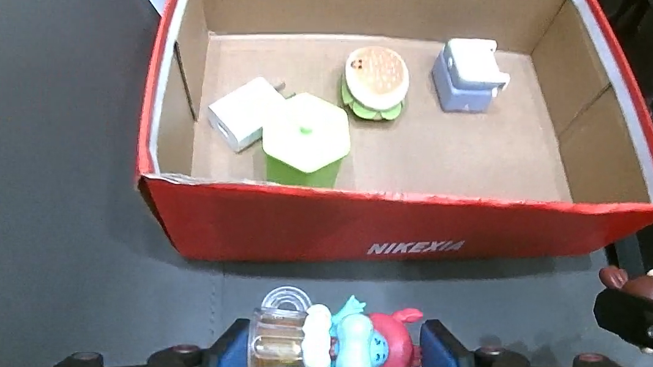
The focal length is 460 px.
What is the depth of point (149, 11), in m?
0.297
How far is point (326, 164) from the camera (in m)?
0.269
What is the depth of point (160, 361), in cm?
9.3
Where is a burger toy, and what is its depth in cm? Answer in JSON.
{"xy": [376, 73], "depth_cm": 31.8}
